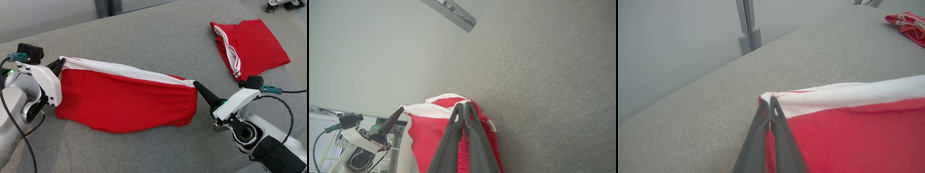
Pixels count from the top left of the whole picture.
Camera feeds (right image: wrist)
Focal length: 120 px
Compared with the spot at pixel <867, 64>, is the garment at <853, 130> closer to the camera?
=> Yes.
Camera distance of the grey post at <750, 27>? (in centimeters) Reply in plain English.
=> The camera is separated from the grey post at <750, 27> by 50.0cm.
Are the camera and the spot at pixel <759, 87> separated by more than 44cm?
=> No.
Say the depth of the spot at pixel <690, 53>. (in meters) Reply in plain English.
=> In this image, the depth of the spot at pixel <690, 53> is roughly 0.396m.
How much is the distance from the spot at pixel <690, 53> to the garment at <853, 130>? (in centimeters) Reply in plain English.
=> The spot at pixel <690, 53> and the garment at <853, 130> sit about 48.0cm from each other.
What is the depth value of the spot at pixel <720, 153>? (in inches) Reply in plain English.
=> The camera sees the spot at pixel <720, 153> at a depth of 5.8in.
